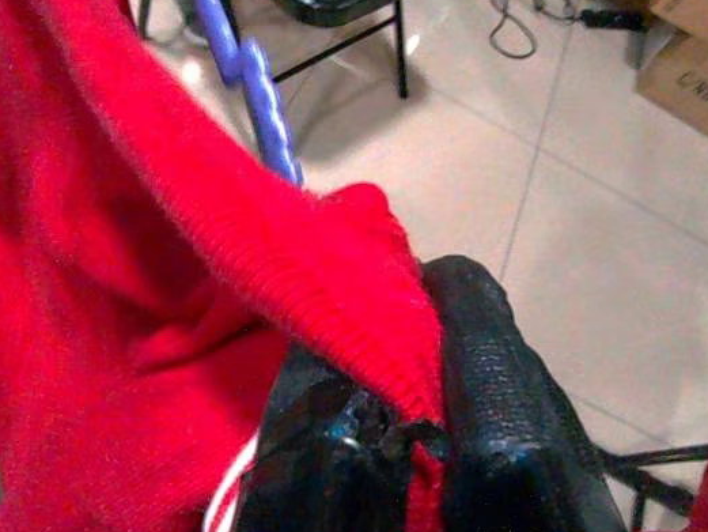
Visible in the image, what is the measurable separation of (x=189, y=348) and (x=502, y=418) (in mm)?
63

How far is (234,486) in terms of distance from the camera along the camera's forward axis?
0.261 ft

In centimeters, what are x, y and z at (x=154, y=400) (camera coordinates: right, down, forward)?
(-3.5, 2.4, 9.8)

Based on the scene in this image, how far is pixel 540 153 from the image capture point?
3.739 feet

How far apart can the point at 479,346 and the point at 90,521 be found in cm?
8.9

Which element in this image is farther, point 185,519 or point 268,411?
point 185,519

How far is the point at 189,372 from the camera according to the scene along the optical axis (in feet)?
0.329

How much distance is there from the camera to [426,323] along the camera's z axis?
0.216 ft

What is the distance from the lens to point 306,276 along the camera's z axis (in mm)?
63

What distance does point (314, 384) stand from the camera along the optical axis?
62mm

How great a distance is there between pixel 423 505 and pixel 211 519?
33 millimetres

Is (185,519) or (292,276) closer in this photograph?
(292,276)

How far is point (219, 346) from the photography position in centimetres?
10.1

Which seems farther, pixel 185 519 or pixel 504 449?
pixel 185 519

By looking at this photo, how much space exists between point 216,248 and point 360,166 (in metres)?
0.989

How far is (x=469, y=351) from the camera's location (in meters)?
0.062

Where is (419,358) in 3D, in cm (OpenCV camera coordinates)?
(0.7, 1.0, 6.3)

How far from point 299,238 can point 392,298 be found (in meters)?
0.013

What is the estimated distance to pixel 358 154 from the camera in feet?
3.428

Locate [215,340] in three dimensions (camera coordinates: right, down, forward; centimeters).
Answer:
(-2.5, 1.3, 10.1)
